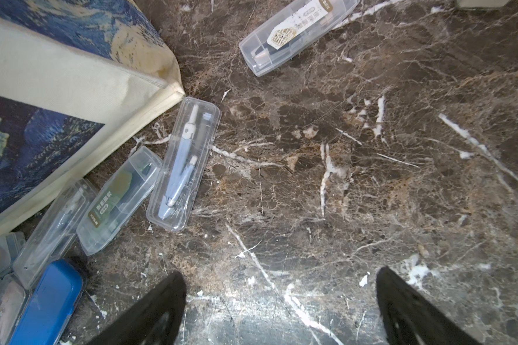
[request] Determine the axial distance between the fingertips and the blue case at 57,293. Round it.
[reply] It's 8 centimeters.
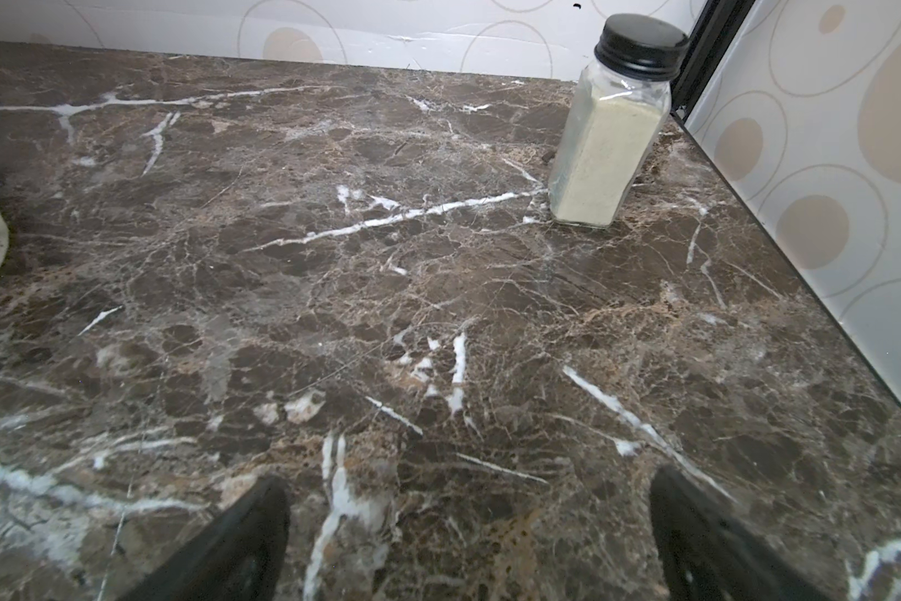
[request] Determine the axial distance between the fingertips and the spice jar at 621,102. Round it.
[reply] It's 14 centimeters.
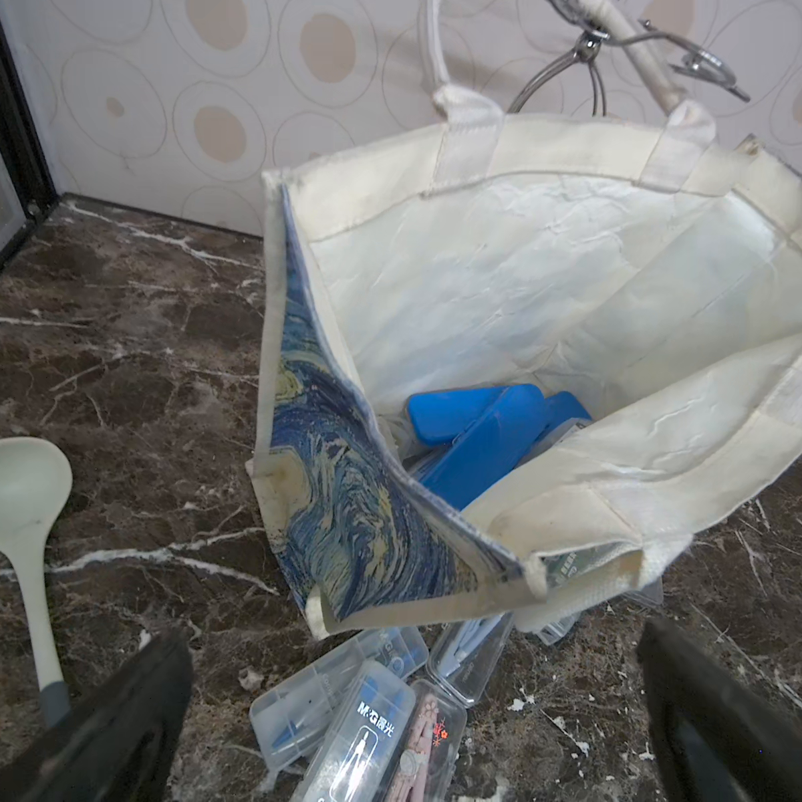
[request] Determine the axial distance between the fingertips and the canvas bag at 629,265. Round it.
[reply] It's 33 centimeters.
